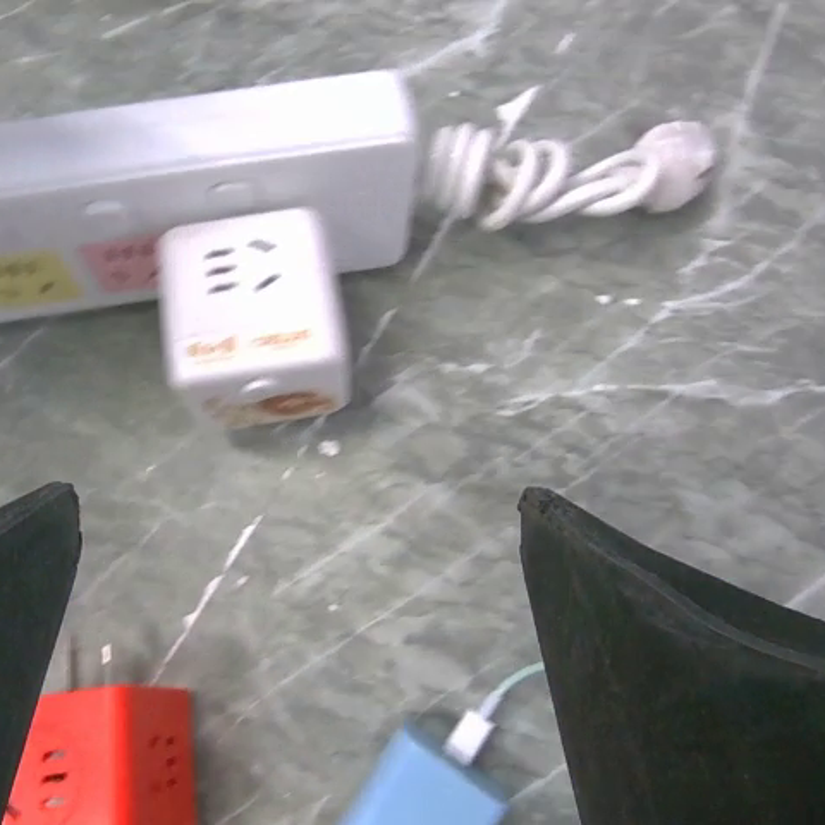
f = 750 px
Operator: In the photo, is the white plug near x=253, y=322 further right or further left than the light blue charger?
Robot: Left
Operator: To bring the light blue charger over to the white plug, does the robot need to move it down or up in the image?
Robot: Up
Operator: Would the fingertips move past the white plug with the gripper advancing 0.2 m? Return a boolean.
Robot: True
